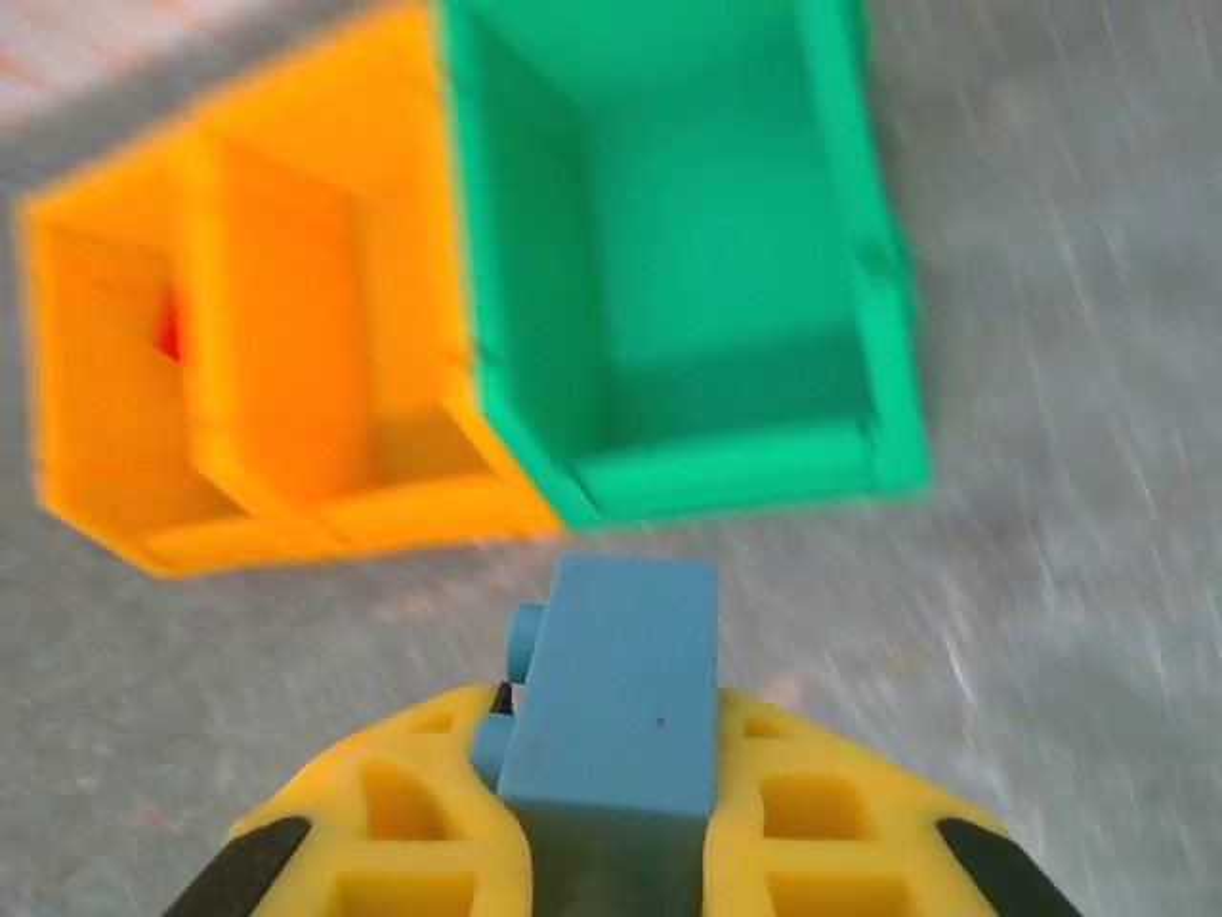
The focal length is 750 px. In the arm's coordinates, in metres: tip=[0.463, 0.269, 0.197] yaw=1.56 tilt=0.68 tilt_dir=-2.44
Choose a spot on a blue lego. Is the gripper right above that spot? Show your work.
Blue lego: pixel (604, 774)
Spot straight below the gripper: (867, 574)
Error right in the picture ≈ 0.012 m (measured in the arm's xy plane; from this camera angle, the point appears left of the landing spot)
Error up in the picture ≈ 0.006 m (measured in the arm's xy plane; from this camera angle, the point appears below the landing spot)
Picture right, in the arm's axes = (cos(yaw), sin(yaw)) = (cos(1.56), sin(1.56)) = (0.011, 1.000)
Picture up, in the arm's axes = (-sin(yaw), cos(yaw)) = (-1.000, 0.011)
Move = error right × picture right + error up × picture up = 0.012 × (0.011, 1.000) + 0.006 × (-1.000, 0.011) = (-0.006, 0.012) m
New position = tip + move = (0.463, 0.269) + (-0.006, 0.012) = (0.457, 0.281) m
Length of the move = √((-0.006)² + 0.012²) = 0.013 m
Lined up (within 0.02 m)? 0.013 < 0.02, so yes
